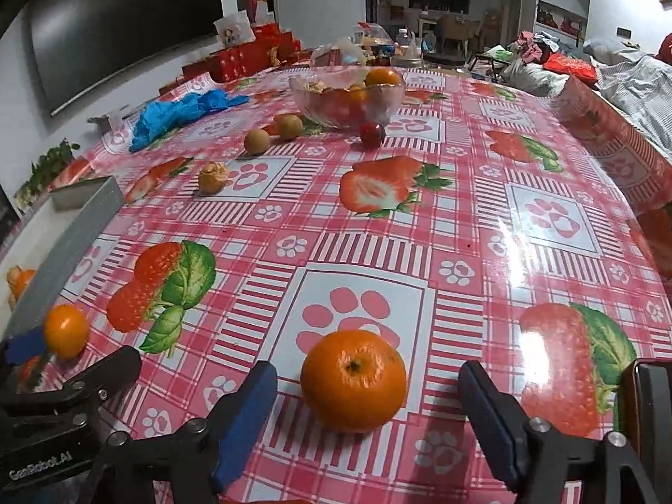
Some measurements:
The mandarin seen at (352, 380) is approximately 4 centimeters in width.
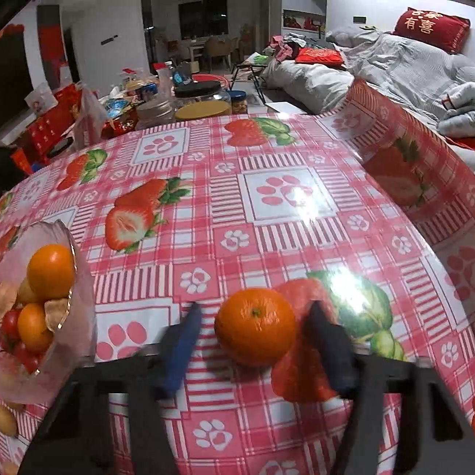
The single orange seen at (255, 326) is approximately 4 centimeters in width.
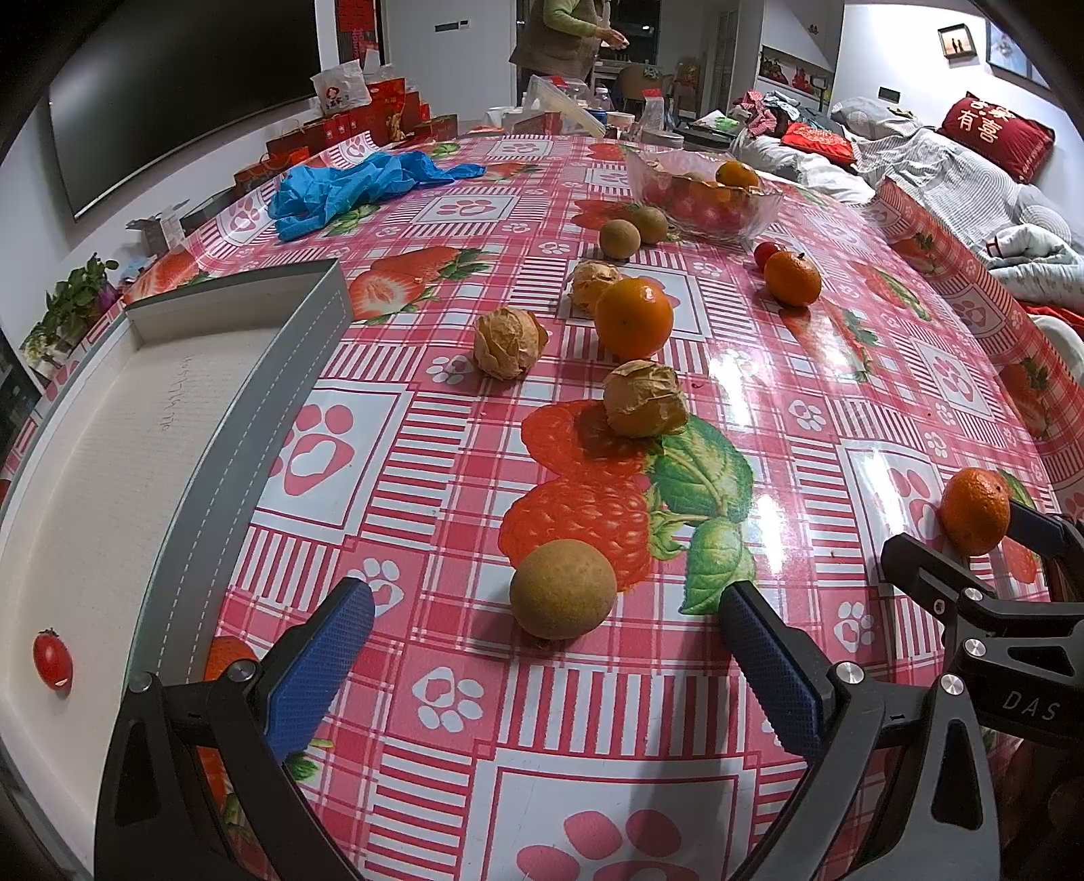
The brown fruit seen at (563, 590) is approximately 3 centimeters in width.
